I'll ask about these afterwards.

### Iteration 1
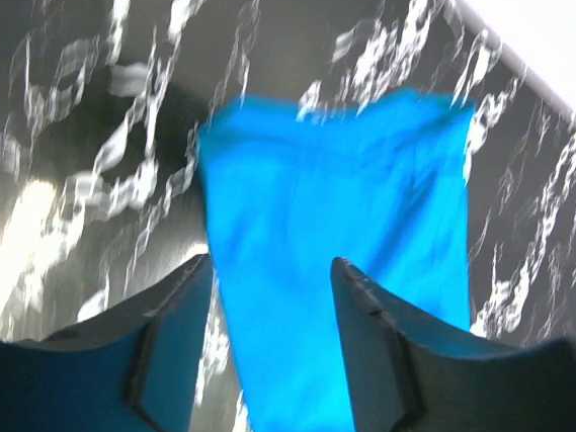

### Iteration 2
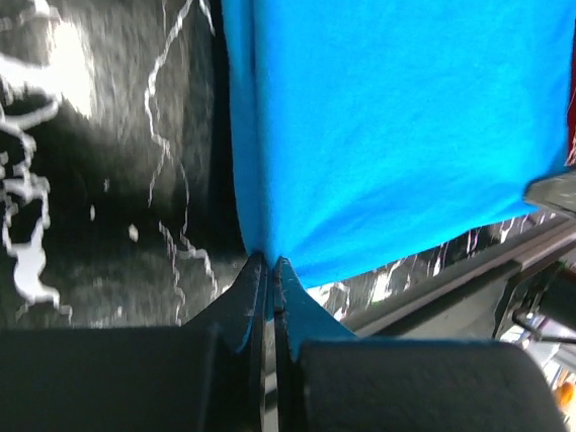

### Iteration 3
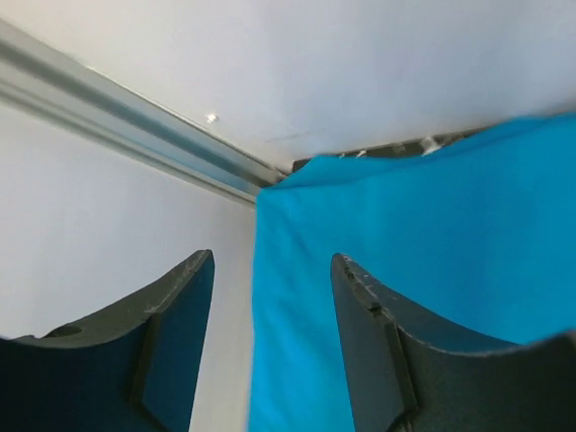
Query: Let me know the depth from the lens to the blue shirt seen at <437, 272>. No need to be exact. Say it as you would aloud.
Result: Nine inches.
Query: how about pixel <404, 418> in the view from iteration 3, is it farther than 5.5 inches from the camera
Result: No.
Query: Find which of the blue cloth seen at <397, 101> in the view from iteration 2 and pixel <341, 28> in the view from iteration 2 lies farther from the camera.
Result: The blue cloth seen at <397, 101> in the view from iteration 2.
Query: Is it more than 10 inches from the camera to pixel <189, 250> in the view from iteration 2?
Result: No.
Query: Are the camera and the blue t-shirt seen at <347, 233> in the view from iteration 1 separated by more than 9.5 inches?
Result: Yes.
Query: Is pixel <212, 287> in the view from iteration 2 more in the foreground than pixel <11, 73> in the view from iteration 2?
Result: No.
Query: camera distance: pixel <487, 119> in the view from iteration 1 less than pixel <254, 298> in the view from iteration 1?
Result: No.
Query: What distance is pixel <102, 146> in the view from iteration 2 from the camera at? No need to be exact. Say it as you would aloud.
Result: Four inches.
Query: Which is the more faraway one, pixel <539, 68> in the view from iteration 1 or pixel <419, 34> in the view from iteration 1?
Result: Pixel <539, 68> in the view from iteration 1.
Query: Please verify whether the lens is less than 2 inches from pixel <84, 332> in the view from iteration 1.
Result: No.
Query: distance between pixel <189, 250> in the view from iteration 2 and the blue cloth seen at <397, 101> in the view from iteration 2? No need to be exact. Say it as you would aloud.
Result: Four inches.
